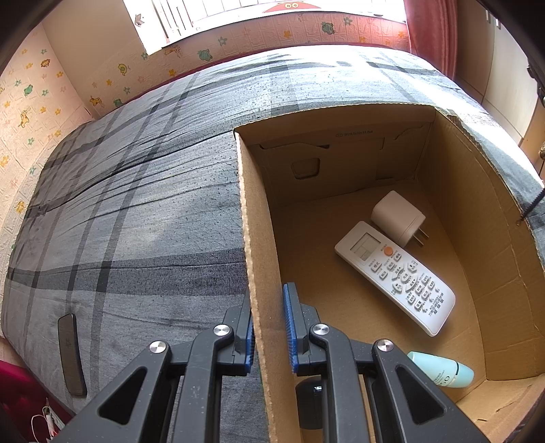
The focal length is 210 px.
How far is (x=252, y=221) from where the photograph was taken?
11.8 centimetres

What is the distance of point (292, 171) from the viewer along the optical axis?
0.674 feet

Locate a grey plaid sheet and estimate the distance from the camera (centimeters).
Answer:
(136,204), 31.7 centimeters

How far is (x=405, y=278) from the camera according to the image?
15.5 cm

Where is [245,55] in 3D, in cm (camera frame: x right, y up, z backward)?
(-12.1, 92.4, -77.6)

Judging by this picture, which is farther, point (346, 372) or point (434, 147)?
point (434, 147)

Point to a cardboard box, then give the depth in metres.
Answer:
(259, 273), 0.104 metres

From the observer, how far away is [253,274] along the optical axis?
0.314ft

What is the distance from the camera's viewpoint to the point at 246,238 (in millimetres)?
106

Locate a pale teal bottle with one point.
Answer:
(443, 370)

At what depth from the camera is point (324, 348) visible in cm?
7.2

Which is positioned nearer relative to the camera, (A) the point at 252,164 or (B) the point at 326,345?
(B) the point at 326,345

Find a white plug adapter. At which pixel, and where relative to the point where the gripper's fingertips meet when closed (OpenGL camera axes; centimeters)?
[399, 218], offset (13.1, 5.2, -5.0)

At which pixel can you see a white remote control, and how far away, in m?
(395, 276), 0.160 m

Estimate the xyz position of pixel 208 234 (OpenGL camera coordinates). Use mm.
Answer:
(-73, 1, -251)

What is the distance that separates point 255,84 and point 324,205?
44.1 centimetres

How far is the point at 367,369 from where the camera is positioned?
0.064 metres

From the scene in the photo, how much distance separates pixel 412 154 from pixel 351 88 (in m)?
0.306

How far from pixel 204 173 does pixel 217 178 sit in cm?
3.0

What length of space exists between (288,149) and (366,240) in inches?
4.53

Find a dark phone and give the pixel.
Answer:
(72, 354)

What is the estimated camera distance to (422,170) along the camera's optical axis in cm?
20.7

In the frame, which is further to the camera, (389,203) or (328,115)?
(389,203)
